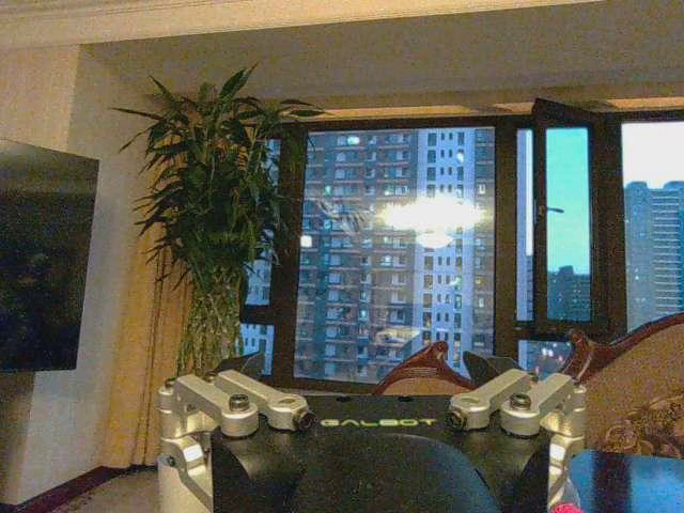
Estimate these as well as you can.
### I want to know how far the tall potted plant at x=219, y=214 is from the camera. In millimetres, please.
1787 mm

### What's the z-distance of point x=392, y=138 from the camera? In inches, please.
107.0 in

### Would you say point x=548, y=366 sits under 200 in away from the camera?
yes

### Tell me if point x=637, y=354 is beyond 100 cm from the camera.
yes

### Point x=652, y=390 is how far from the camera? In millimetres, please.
1561 mm

